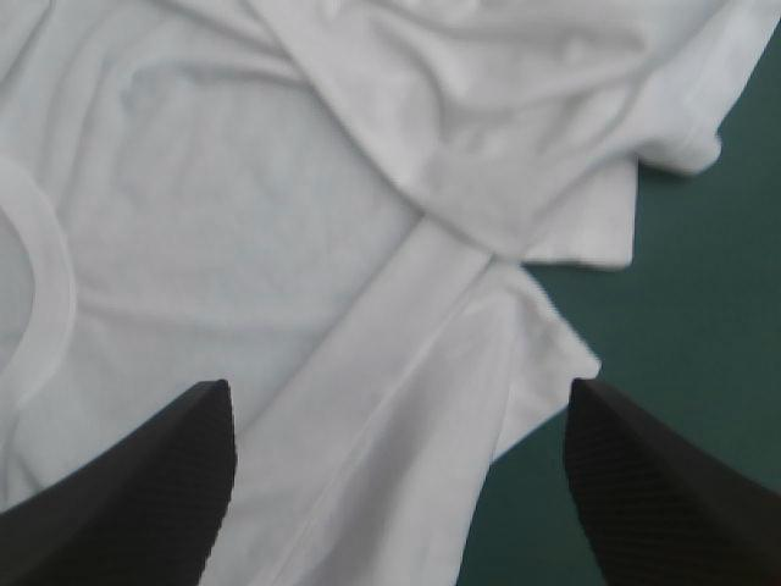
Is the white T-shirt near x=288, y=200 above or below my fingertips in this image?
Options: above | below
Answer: above
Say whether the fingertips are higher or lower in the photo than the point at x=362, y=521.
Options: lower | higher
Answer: higher
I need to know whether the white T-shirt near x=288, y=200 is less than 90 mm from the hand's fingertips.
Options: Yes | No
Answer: No
